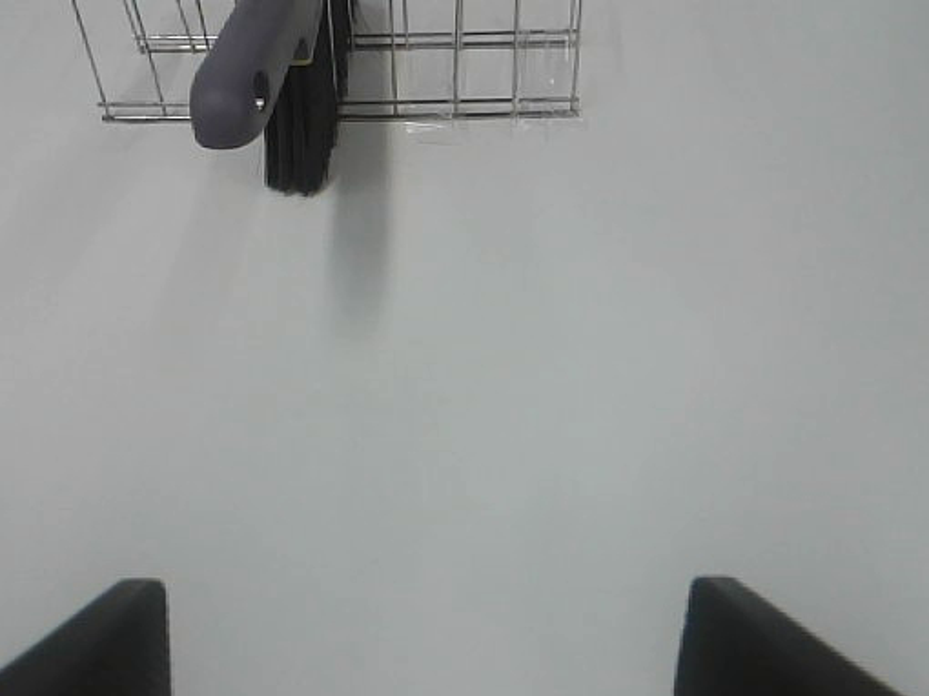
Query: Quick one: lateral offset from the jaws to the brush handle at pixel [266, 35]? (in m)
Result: 0.059 m to the left, approximately.
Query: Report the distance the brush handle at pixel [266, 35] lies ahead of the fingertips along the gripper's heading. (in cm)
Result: 31.6 cm ahead.
